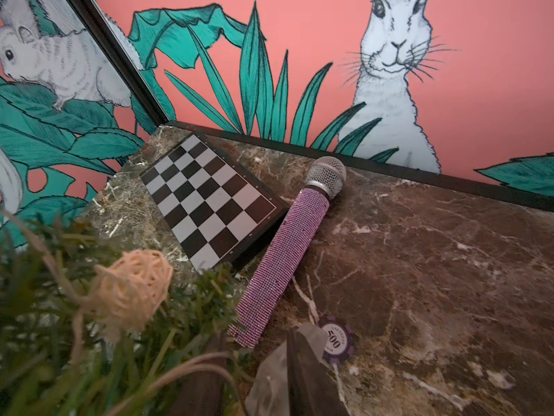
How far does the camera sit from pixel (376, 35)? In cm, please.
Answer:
26.4 centimetres
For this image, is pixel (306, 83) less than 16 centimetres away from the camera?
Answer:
no
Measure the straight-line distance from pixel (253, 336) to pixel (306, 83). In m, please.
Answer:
0.314 metres
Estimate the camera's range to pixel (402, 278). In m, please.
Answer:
0.260 metres
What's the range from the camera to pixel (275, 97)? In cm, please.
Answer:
38.5 centimetres
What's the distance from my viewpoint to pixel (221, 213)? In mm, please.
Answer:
325 millimetres
